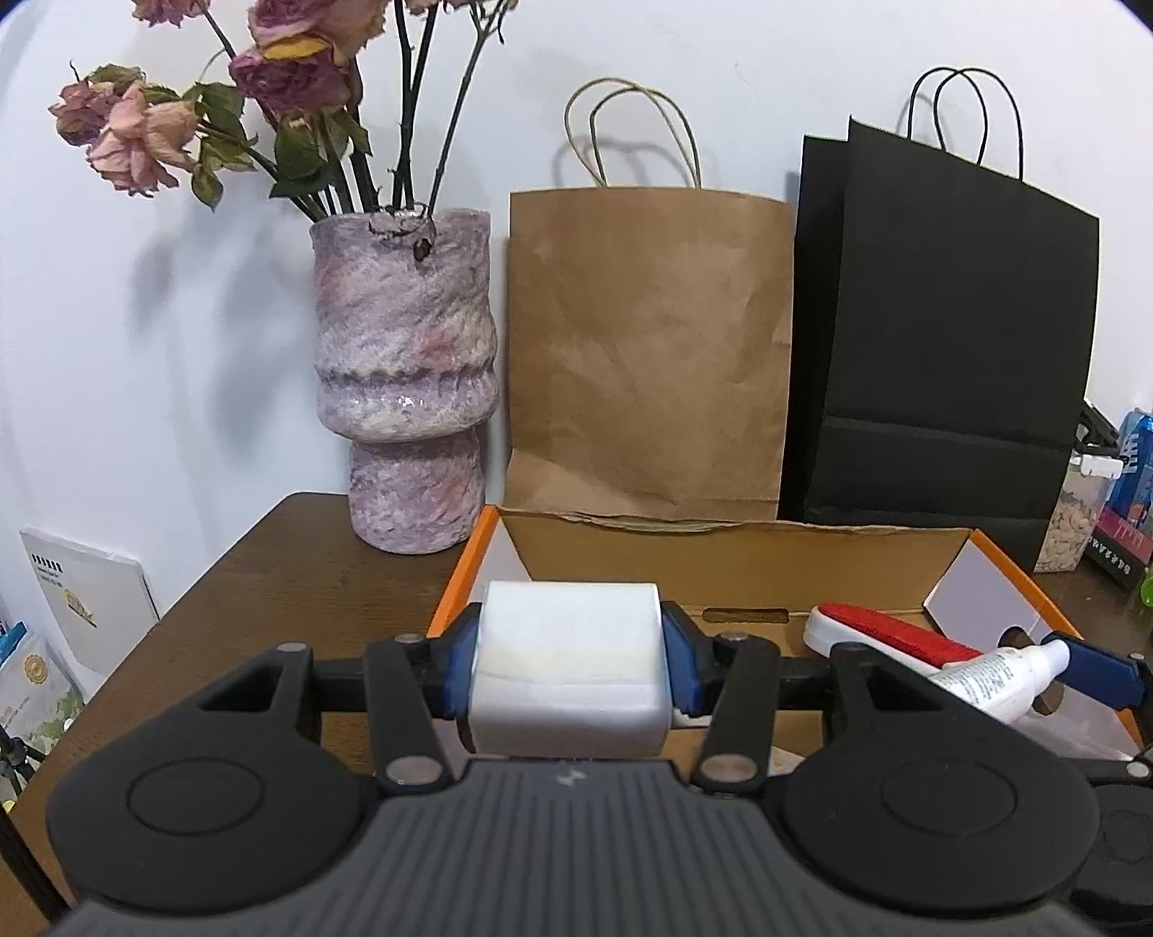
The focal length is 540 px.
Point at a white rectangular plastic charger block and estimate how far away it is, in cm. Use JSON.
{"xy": [570, 672], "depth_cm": 11.2}
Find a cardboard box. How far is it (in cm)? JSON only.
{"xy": [739, 577], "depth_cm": 31.6}
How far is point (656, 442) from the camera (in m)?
0.368
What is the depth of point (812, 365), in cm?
32.9
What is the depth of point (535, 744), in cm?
10.6
